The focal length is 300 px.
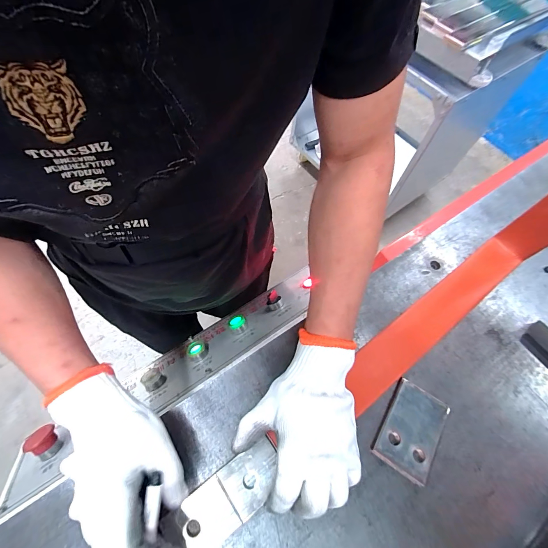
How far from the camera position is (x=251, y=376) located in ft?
1.121

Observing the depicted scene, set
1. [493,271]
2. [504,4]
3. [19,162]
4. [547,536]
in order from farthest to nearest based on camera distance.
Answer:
[504,4] > [493,271] > [547,536] > [19,162]

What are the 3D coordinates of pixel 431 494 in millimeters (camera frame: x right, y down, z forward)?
(160, 223, 301)

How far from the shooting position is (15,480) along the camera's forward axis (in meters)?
0.383

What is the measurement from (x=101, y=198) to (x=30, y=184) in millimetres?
38

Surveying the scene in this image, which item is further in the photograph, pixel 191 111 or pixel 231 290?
pixel 231 290

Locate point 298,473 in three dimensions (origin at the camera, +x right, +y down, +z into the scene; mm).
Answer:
(21, 169, 252)

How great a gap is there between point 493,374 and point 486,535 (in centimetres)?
16.0

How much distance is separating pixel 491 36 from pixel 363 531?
1094mm

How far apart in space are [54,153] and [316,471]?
0.983 feet

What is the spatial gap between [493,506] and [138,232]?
17.27 inches

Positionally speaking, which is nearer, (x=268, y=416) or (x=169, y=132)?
(x=169, y=132)

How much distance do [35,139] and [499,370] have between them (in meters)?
0.487

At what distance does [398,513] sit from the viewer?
11.51 inches

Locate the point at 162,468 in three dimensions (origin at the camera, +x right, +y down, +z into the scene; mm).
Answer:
(-94, 165, 253)

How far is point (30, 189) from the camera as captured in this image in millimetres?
179

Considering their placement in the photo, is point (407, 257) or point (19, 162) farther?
point (407, 257)

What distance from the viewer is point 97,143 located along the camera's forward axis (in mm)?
172

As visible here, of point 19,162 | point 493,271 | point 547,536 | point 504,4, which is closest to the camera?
point 19,162

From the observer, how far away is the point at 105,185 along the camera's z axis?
0.632 ft

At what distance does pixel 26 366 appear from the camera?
26.1 centimetres

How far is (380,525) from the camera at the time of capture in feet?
0.942

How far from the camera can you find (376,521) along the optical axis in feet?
0.945
